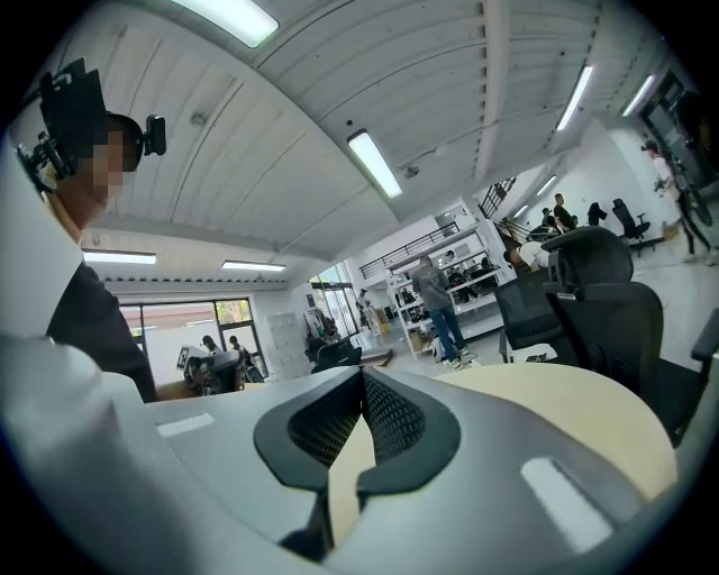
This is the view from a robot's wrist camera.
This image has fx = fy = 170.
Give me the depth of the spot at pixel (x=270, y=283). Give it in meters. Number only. 4.57
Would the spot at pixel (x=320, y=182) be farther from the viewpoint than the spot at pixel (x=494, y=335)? no
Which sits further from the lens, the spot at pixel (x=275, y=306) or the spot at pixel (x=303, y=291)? spot at pixel (x=303, y=291)
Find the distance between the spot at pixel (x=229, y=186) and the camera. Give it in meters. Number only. 1.42
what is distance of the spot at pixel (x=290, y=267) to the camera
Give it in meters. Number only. 4.22
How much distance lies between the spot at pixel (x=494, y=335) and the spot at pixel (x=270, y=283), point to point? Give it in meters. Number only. 5.44
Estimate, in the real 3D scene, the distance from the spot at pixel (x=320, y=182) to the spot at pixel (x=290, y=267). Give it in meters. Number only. 2.79
